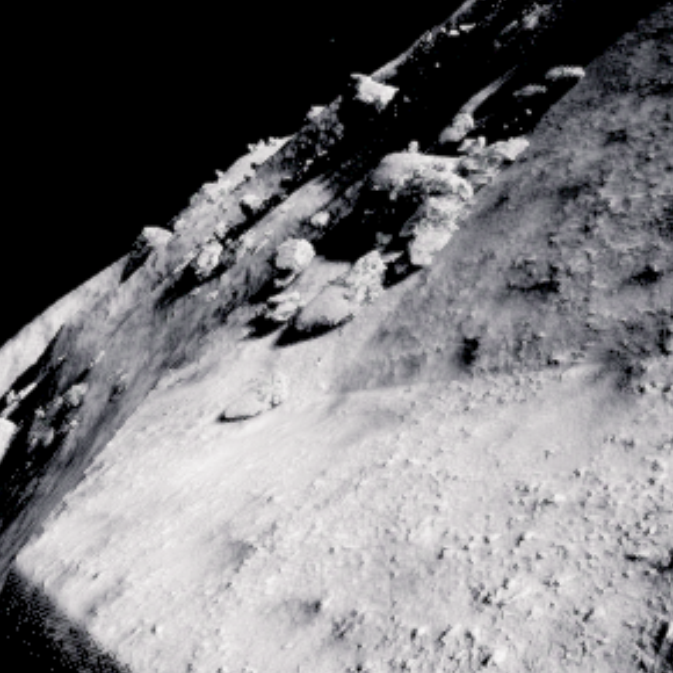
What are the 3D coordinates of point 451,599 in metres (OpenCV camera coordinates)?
(0.59, 1.33, 4.01)

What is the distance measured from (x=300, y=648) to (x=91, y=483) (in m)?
5.48

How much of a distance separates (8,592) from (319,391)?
14.1 feet

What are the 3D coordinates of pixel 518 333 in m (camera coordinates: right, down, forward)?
(1.81, -0.07, 7.50)

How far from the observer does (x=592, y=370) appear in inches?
238

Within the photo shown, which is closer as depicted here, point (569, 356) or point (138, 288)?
point (569, 356)

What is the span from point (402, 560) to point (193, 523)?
2738 mm

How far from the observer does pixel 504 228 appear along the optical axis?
1007 cm

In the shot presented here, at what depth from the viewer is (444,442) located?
617cm

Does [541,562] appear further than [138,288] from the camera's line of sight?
No

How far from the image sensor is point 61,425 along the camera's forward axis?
34618 mm

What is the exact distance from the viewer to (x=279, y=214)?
36.4 m

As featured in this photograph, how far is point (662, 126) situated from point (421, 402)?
15.6ft

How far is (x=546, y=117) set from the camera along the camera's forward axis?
41.8 feet

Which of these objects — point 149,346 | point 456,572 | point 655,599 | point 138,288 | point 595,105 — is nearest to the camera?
point 655,599

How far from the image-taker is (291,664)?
13.5 ft

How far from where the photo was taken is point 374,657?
387 cm

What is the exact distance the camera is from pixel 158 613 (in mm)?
5271

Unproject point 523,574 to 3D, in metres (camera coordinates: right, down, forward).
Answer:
(0.93, 1.17, 3.91)

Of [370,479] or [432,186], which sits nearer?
[370,479]

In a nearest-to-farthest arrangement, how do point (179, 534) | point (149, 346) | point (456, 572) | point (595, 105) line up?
1. point (456, 572)
2. point (179, 534)
3. point (595, 105)
4. point (149, 346)

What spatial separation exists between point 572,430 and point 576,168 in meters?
5.81

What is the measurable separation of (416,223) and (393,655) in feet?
29.1
